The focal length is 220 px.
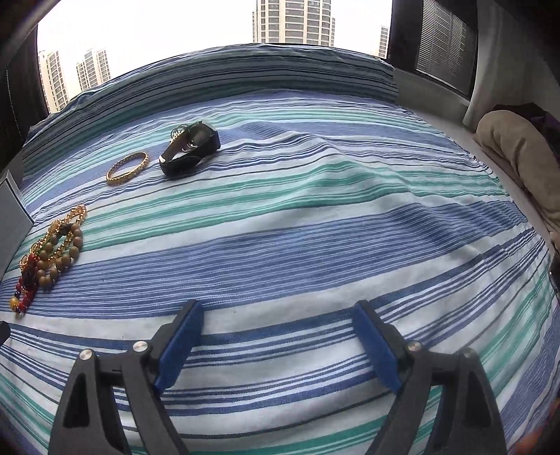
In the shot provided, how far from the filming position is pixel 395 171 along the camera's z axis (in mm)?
206

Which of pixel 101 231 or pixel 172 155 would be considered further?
pixel 172 155

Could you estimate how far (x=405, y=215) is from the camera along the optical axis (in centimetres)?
15.9

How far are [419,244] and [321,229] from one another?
3.21 inches

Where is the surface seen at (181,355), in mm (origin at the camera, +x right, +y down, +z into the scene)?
(-42, 50, 77)

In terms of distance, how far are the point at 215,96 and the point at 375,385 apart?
0.551 m

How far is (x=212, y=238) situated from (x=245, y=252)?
0.089ft

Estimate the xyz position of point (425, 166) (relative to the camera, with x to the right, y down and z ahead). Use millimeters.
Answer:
(197, -101, 224)

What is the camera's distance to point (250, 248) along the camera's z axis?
0.143 metres

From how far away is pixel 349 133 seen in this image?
0.262 metres

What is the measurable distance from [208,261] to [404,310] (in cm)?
13.0

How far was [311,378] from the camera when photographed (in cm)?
9.1

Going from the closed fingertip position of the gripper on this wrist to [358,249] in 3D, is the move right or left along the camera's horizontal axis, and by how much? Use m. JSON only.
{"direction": "right", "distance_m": 0.055}

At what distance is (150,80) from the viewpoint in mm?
328

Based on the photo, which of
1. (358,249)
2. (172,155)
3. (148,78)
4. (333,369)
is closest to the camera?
(333,369)

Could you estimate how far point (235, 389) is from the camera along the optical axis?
88 millimetres

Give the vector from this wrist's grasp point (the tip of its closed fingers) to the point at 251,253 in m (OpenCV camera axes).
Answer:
(-0.018, -0.029, 0.011)

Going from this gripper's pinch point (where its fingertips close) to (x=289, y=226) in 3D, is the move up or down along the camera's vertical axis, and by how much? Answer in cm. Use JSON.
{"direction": "up", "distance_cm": 4.8}

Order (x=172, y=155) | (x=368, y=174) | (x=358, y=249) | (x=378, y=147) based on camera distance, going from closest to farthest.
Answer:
1. (x=358, y=249)
2. (x=368, y=174)
3. (x=172, y=155)
4. (x=378, y=147)

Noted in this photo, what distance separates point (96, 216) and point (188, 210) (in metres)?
0.120

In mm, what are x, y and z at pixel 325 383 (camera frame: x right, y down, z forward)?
(24, 70, 88)

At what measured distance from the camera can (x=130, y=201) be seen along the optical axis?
0.589 feet

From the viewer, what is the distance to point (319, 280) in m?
0.127

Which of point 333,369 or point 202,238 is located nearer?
point 333,369

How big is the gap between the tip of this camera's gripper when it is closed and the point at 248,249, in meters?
0.040

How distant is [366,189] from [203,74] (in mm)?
457

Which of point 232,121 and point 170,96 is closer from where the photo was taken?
point 232,121
